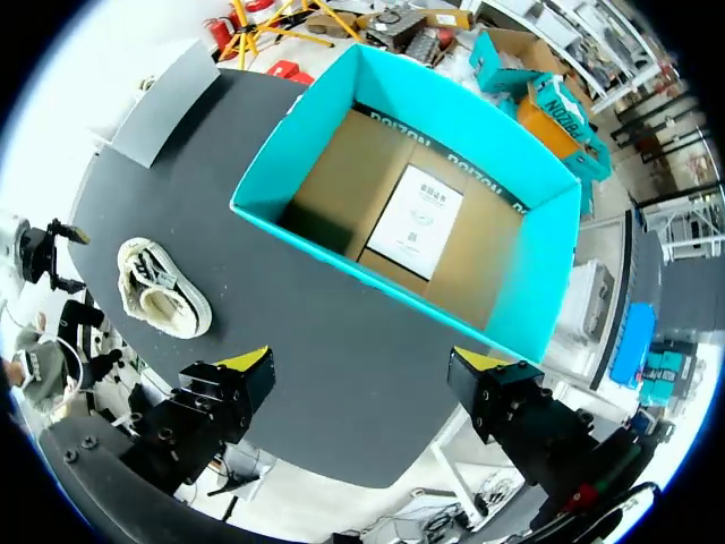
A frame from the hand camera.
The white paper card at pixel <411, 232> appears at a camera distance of 372 mm.
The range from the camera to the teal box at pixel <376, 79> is 280 mm.
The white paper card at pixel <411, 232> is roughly 114 mm across.
